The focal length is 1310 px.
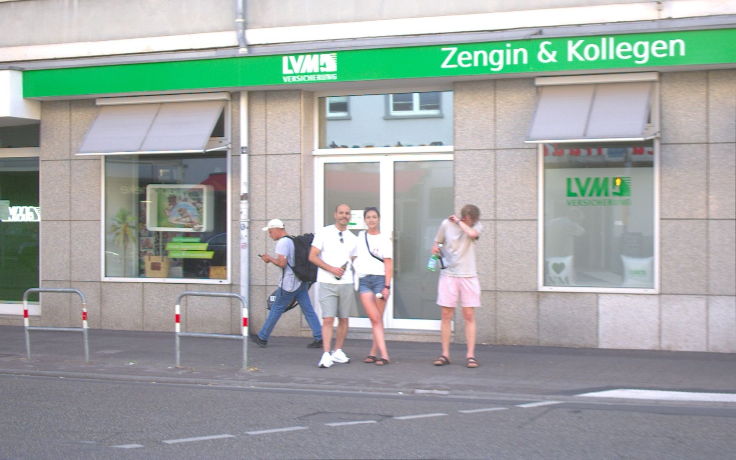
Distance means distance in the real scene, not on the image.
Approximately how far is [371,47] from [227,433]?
25.9ft

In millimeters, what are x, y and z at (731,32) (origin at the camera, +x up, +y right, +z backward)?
(2183, 4174, -14970)

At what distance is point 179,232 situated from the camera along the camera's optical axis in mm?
18960

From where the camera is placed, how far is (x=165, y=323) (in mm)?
18334

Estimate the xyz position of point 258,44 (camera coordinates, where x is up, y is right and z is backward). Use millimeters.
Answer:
(2427, -1440, -17705)

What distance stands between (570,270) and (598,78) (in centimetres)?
234

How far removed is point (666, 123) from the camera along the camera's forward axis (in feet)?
50.3

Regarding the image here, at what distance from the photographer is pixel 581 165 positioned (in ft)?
56.1

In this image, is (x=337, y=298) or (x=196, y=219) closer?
(x=337, y=298)

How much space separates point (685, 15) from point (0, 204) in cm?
1210

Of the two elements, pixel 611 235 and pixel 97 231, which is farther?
pixel 97 231

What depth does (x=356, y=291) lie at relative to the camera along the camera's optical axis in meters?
14.6

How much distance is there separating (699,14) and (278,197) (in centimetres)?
592

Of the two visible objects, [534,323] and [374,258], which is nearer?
[374,258]

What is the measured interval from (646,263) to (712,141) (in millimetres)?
1592

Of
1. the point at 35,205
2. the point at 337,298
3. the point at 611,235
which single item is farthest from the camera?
the point at 35,205

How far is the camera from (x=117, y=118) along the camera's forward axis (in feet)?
61.1

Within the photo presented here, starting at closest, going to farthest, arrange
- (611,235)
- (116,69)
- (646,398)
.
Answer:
1. (646,398)
2. (611,235)
3. (116,69)

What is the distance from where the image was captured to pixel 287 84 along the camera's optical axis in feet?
55.8

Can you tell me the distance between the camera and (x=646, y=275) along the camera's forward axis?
15469mm

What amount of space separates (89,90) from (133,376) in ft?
17.9

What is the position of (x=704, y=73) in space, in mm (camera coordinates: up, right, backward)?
(1690, 3799, -14706)

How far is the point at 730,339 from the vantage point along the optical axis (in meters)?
15.0
